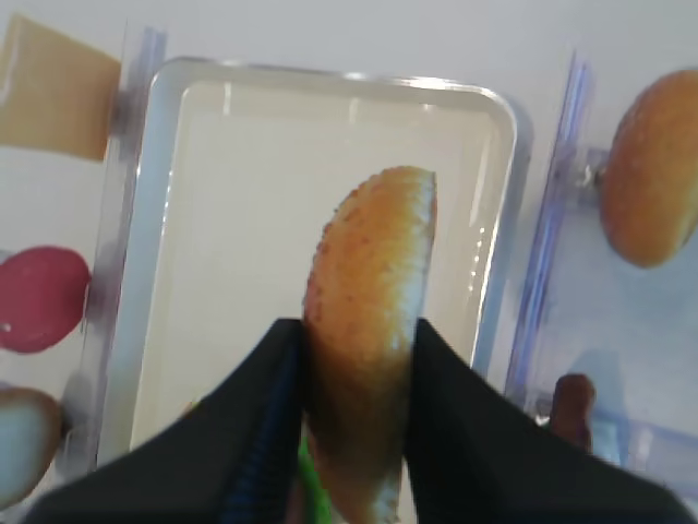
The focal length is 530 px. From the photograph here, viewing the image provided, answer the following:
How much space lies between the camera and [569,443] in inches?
2.75

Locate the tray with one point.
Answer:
[496,234]

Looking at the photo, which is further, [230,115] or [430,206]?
[230,115]

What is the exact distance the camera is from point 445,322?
337 millimetres

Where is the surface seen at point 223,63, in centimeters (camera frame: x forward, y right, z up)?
(37.5, -9.1, 12.7)

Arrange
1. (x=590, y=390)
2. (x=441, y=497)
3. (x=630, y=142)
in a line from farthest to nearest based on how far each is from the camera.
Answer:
(x=590, y=390) → (x=630, y=142) → (x=441, y=497)

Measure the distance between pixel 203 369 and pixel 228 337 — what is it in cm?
3.3

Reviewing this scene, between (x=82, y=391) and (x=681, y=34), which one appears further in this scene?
(x=82, y=391)

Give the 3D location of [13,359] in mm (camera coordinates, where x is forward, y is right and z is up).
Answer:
(463, -292, -99)

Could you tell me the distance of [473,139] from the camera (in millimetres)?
327

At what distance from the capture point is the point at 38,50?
35.5 cm

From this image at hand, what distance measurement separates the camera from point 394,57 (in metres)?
0.34

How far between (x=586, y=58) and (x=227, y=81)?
238 millimetres

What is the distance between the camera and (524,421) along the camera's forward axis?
77 mm

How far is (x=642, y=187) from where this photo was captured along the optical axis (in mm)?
223

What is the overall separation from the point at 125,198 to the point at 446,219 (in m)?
0.24

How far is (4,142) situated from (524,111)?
0.33 metres

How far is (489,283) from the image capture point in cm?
32.5
